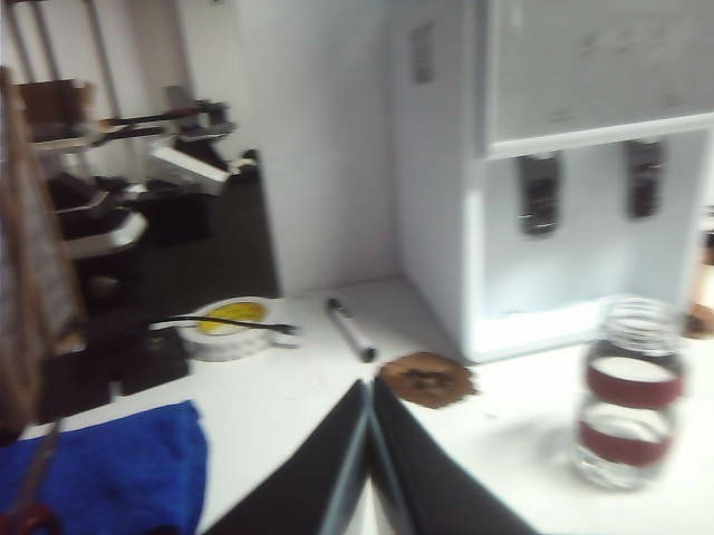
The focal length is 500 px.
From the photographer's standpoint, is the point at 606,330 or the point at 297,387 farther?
the point at 297,387

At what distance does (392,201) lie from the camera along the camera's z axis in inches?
29.70

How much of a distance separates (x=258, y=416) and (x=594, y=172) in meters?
0.42

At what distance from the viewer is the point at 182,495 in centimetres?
39.2

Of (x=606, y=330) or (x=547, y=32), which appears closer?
(x=606, y=330)

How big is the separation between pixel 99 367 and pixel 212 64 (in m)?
3.03

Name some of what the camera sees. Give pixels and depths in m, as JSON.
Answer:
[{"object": "blue cloth", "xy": [113, 468], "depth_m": 0.427}, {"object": "bottle", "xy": [630, 396], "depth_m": 0.333}]

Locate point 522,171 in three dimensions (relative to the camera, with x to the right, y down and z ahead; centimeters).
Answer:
(14.2, -9.0, 46.3)

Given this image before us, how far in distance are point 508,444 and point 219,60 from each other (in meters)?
3.31

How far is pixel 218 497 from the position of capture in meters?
0.43

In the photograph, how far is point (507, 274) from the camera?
554 millimetres

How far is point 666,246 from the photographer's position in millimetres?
543

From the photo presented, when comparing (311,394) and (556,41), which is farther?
(311,394)

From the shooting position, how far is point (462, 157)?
46.8cm

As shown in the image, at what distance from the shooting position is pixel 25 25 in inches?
109.49

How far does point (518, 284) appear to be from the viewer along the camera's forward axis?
0.56m

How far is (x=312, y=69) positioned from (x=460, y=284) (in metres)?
0.36

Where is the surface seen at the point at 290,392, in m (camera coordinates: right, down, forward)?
(-0.082, 0.133, 0.546)
